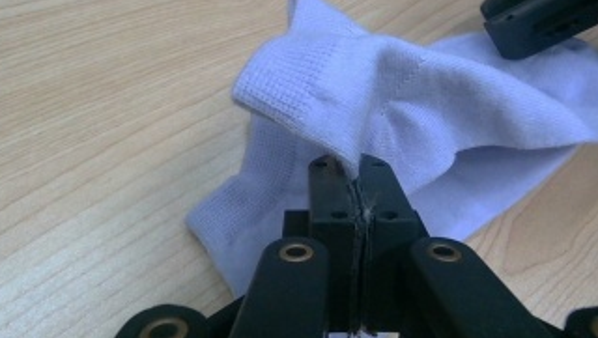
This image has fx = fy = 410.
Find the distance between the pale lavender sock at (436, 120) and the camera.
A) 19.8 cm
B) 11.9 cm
B

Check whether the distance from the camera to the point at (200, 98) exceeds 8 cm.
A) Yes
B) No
A

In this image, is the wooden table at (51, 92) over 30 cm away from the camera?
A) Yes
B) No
B

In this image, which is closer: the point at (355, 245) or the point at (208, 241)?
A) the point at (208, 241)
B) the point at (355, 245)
B

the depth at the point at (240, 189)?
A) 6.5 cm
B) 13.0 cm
B

